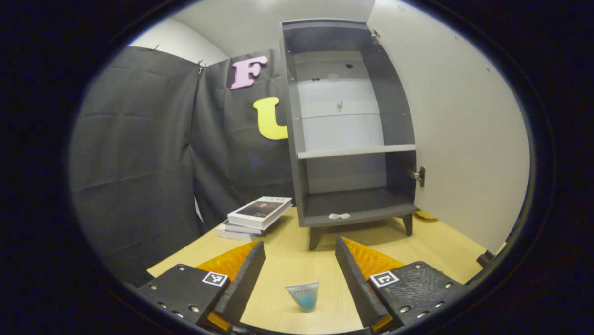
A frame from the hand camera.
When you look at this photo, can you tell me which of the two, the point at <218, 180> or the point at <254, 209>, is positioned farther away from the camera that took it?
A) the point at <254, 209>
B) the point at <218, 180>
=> B) the point at <218, 180>
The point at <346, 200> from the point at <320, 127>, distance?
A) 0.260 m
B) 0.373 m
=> B) 0.373 m
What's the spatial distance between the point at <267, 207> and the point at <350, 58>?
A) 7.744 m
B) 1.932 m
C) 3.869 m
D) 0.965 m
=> D) 0.965 m
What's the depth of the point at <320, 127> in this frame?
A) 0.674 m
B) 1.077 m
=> A) 0.674 m
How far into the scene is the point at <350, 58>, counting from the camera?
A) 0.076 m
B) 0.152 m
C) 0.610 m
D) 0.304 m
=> C) 0.610 m
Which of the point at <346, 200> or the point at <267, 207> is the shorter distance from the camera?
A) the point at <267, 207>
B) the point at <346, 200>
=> B) the point at <346, 200>
